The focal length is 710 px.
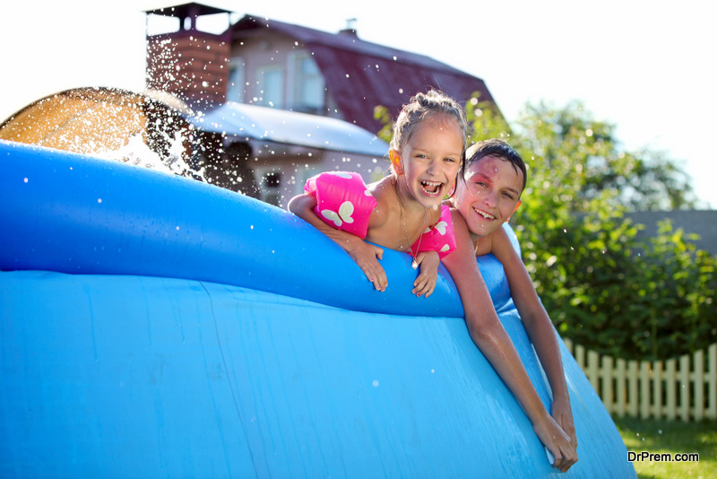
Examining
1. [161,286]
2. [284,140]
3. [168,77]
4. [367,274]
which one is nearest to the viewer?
[161,286]

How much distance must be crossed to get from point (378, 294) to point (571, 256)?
4.23 meters

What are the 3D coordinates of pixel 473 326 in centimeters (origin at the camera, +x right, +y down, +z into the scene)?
(35, 26, 216)

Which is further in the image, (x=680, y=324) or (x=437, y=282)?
(x=680, y=324)

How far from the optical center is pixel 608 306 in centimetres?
585

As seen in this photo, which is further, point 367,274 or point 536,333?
point 536,333

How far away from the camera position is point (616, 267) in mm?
5898

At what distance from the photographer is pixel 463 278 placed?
2.21m

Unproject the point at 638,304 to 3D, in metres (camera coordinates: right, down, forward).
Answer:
(2.23, 0.52, 5.68)

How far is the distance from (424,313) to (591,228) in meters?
4.13

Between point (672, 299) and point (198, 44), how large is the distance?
4.72 metres

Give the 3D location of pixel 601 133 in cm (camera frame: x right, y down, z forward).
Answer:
(246, -107, 721)

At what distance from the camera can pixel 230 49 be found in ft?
49.8

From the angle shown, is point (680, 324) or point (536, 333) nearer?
point (536, 333)

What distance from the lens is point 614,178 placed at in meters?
24.3

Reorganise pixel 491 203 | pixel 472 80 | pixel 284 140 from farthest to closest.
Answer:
1. pixel 472 80
2. pixel 284 140
3. pixel 491 203

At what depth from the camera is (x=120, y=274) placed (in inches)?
58.1

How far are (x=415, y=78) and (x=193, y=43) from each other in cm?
930

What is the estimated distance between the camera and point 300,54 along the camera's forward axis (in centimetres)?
1512

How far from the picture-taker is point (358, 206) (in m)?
1.95

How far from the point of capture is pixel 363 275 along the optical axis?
72.6 inches

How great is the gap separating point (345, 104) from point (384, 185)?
40.1 feet

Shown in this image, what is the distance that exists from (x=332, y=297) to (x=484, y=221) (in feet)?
2.70
